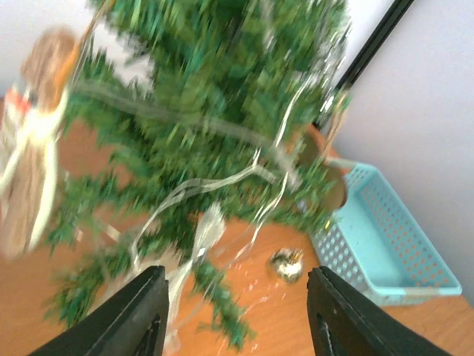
- If you pan a magnifier downward starting at the photo's top edge, which of the tree located at column 232, row 62 or the silver glitter ornament located at column 285, row 262 does it pass over first?
= the tree
- In pixel coordinates with the origin at the top-left and y increasing downward, which has the larger y value: the silver glitter ornament located at column 285, row 262 or the tree located at column 232, row 62?
= the silver glitter ornament
